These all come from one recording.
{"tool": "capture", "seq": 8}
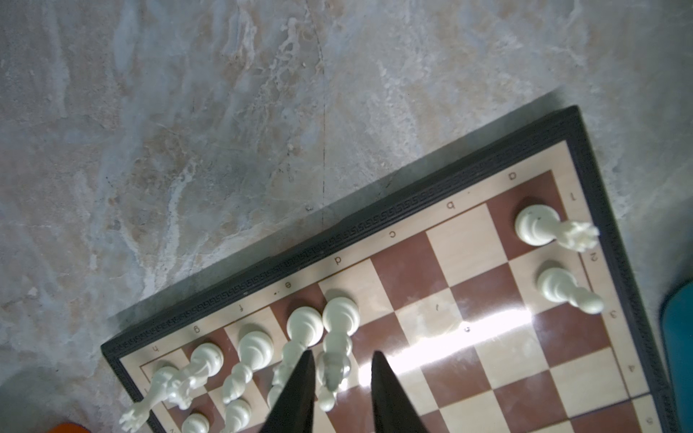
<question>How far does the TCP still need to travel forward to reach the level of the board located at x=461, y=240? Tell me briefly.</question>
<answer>The board located at x=461, y=240: 0.044 metres.</answer>
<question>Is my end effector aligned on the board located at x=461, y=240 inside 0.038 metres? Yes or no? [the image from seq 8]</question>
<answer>no</answer>
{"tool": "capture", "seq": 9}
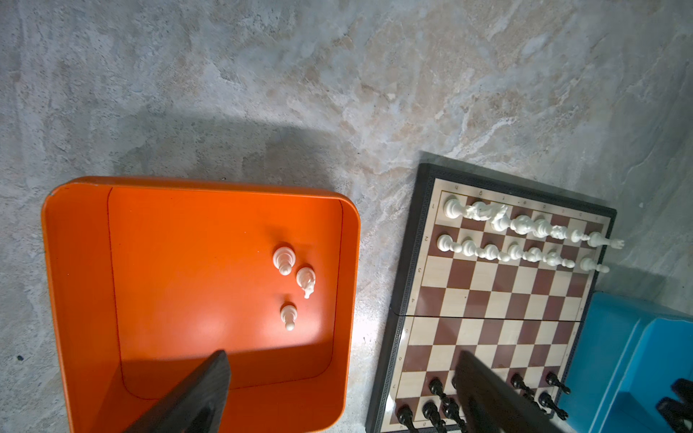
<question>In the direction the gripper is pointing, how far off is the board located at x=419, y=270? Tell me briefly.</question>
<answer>Something like 0.140 metres.</answer>
